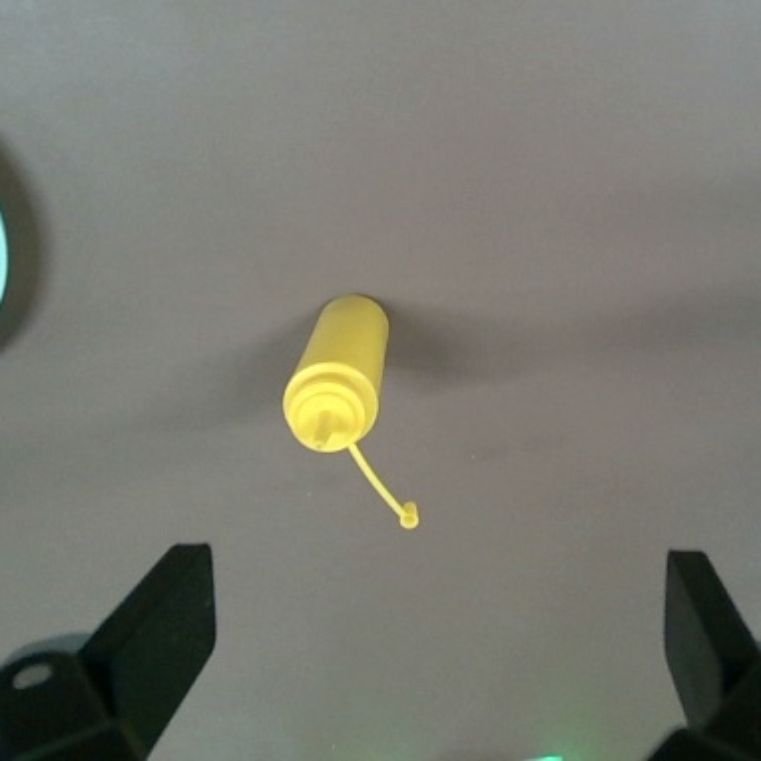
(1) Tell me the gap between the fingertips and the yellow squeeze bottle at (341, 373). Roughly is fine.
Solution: 10 in
